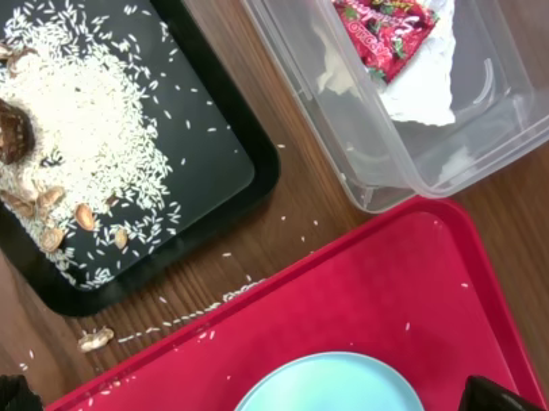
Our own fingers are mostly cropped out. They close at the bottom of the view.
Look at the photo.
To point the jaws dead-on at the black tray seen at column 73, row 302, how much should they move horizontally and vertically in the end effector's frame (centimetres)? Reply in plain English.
The alignment correction needed for the black tray seen at column 73, row 302 in gripper coordinates is 13.0cm to the left and 10.9cm down.
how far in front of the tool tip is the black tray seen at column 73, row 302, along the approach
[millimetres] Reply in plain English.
Ignoring sideways offset, the black tray seen at column 73, row 302 is ahead of the fingertips along the approach axis by 201mm.
